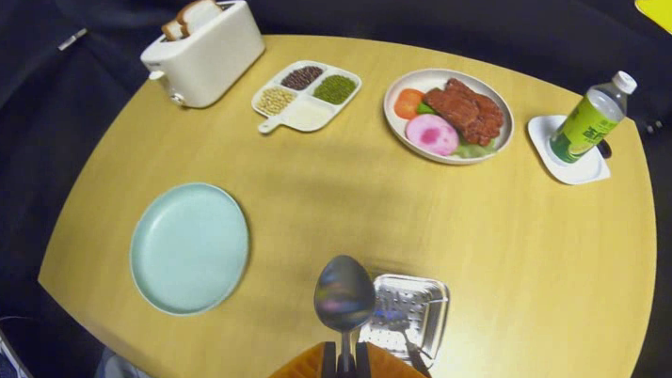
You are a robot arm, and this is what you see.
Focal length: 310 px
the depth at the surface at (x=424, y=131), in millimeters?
Depth: 433 millimeters.
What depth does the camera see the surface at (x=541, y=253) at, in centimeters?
Somewhere near 33.2 centimeters.
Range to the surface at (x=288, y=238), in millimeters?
The depth is 393 millimeters.
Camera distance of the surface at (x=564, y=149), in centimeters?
36.3 centimeters, roughly.
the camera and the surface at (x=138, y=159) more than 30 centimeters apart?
Yes
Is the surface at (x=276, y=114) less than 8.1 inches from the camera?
No
